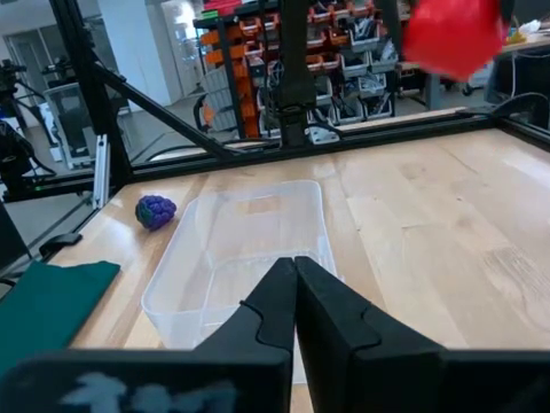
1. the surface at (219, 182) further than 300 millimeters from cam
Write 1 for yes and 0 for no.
1
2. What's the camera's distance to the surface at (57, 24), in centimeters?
Estimated at 61.1 centimeters.
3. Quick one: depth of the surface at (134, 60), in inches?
About 177.5 inches.
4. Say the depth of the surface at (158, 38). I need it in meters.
About 4.445 meters from the camera.
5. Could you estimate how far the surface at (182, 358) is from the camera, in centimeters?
Its depth is about 3.4 centimeters.
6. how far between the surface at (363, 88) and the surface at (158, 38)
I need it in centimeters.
335.2 centimeters
